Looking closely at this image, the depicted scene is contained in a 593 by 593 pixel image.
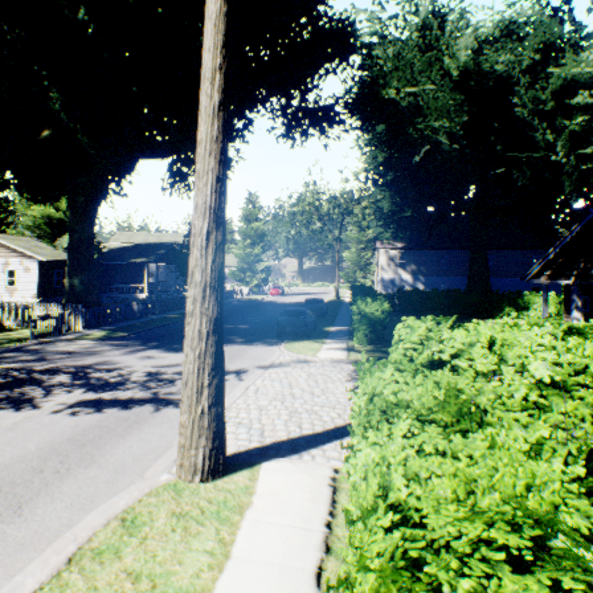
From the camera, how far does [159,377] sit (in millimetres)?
14576

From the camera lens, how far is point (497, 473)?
12.0 feet

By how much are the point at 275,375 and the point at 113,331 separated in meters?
13.2

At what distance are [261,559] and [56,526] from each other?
10.2 ft

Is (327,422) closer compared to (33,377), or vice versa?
(327,422)

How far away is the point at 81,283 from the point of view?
2579 cm

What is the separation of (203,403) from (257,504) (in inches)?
71.4

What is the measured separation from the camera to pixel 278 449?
9.10 meters

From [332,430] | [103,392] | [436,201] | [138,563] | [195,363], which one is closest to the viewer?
[138,563]

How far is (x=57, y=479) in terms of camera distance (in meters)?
7.43

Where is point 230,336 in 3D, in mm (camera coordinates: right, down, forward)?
(-3825, 2232, 24101)

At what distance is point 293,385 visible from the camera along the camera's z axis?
14.0 m

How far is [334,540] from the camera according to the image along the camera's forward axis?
20.1ft

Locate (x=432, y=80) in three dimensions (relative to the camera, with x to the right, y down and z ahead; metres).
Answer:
(9.71, -15.75, 30.48)

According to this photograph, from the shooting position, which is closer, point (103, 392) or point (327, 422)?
point (327, 422)

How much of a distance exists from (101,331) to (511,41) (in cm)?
3662

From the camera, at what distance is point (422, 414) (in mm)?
5261

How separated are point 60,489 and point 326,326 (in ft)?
75.2

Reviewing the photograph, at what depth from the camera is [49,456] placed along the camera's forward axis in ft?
27.3

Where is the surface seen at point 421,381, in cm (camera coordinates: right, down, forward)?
(187, 128, 678)

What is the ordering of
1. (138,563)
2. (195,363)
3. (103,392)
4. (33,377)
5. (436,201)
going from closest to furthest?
1. (138,563)
2. (195,363)
3. (103,392)
4. (33,377)
5. (436,201)

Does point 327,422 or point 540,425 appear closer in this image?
point 540,425

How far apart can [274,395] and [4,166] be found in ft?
58.8
